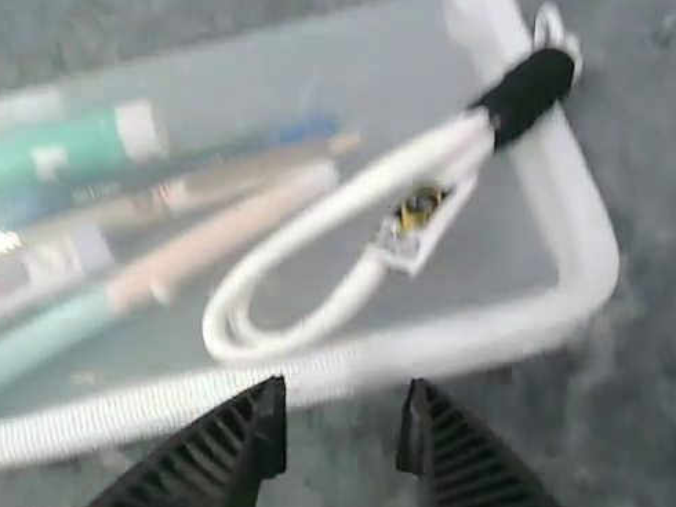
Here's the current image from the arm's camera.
Prompt: I want to know how far point 291,174 is from the camera.
Response: 23.3 centimeters

Prompt: How far from point 367,84 is point 291,174?
Response: 5.3 centimeters

Prompt: Along the viewing direction, how far away is point 140,349?
Response: 20.2 centimeters

Prompt: Depth ordering question: point 71,163 in front of point 73,365 relative to the camera? Write 1 for yes and 0 for no.
Response: 0

Prompt: Give me the depth of point 541,174.
Response: 21.4 centimeters

Prompt: Determine the distance from point 547,284 to point 140,349.
Response: 13.3 centimeters

Prompt: checking depth order, point 367,84 or point 547,284 nearer the camera?
Response: Point 547,284

